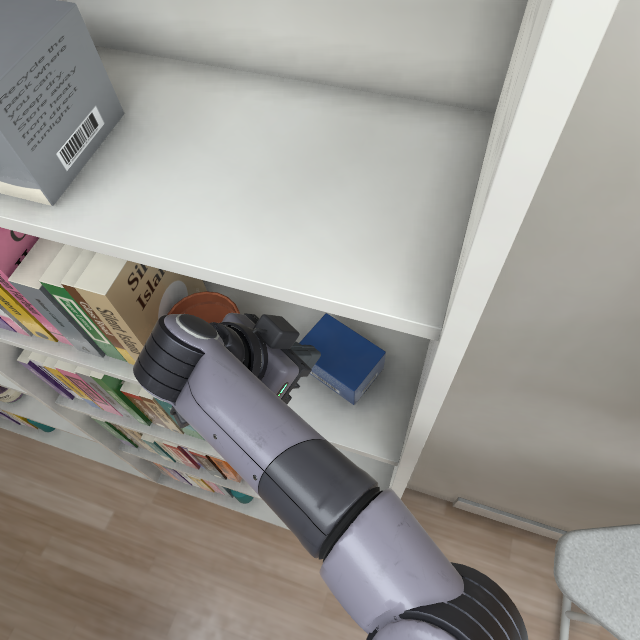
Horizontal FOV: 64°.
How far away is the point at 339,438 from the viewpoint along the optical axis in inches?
26.09

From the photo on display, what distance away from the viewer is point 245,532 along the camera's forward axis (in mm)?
1654

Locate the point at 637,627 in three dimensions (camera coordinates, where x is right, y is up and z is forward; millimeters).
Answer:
(458, -444, 738)

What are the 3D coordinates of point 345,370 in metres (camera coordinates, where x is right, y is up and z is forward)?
(0.033, -0.065, 0.656)

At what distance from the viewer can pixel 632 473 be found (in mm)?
1028

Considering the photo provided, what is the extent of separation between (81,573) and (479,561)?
1.247m

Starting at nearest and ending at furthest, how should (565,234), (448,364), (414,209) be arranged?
1. (448,364)
2. (414,209)
3. (565,234)

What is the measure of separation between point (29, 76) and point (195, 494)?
148.8 centimetres

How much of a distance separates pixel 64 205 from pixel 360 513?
1.098 ft

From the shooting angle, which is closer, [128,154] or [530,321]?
[128,154]

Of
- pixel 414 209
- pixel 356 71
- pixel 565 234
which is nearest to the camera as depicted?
pixel 414 209

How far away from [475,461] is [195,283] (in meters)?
0.879

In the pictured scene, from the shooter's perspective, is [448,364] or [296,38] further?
[296,38]

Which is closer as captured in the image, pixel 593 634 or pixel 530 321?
pixel 530 321

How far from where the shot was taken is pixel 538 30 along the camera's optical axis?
175mm

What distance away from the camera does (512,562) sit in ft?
5.164

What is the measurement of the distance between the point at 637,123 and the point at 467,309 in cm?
27.7

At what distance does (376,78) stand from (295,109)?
0.078 meters

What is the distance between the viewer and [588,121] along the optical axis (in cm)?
44.3

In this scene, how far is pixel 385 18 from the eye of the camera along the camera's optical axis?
1.361ft

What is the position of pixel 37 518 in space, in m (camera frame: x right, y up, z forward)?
(-0.942, -0.662, 1.707)

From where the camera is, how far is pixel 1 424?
179.8cm

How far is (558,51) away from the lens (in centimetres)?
16.2
